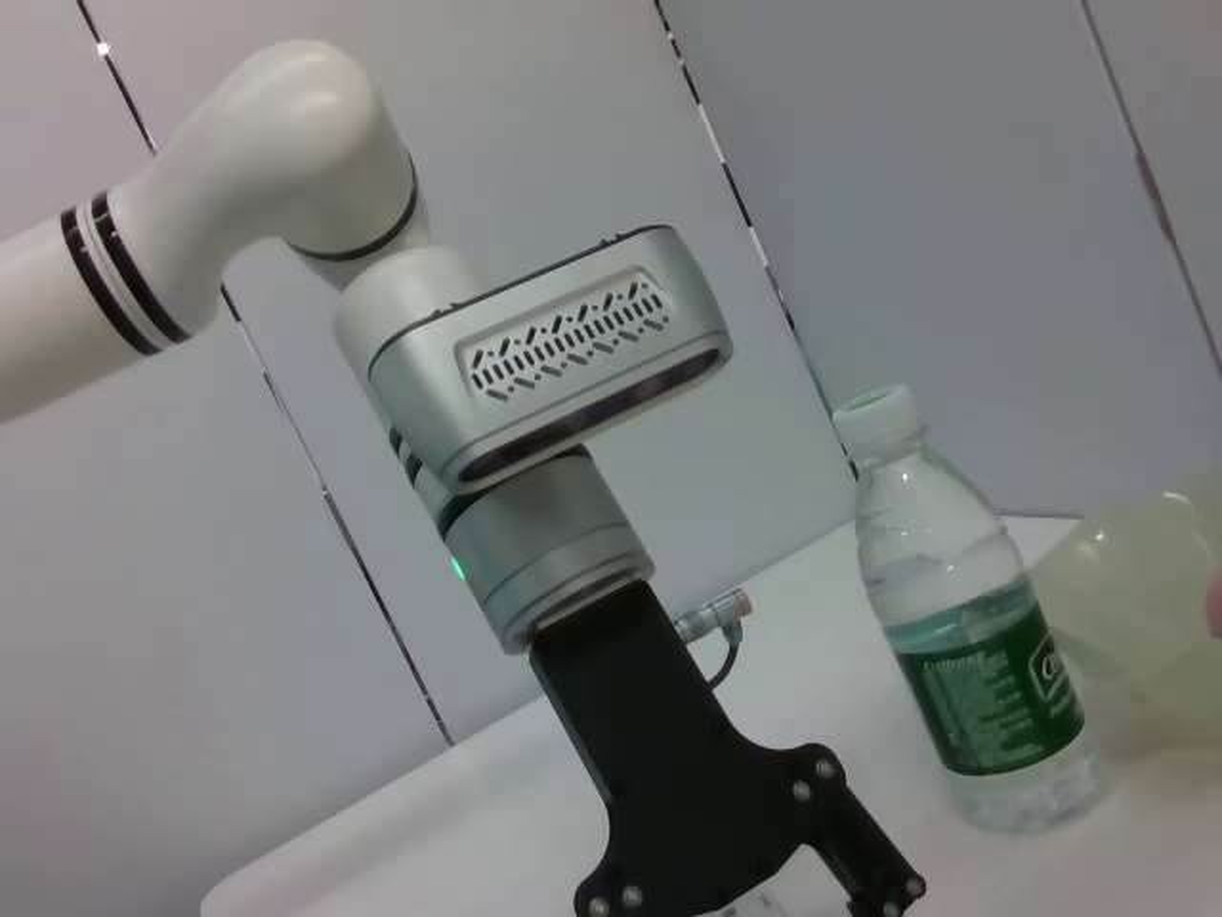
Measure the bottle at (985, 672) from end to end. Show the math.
Actual span ≈ 18.1 cm
Endpoints: (866, 394), (1052, 827)
Span in the image = √((1052 - 866)² + (827 - 394)²) = 471 px
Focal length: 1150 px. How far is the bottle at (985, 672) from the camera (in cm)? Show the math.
Distance = focal length × actual span / span in the image = 1150 × 18.1 / 471 = 44.2 cm
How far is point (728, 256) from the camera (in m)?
0.959
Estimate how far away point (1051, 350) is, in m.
0.717
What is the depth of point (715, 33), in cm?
89.2
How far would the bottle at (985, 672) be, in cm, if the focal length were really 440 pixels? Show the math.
Distance = focal length × actual span / span in the image = 440 × 18.1 / 471 = 16.9 cm
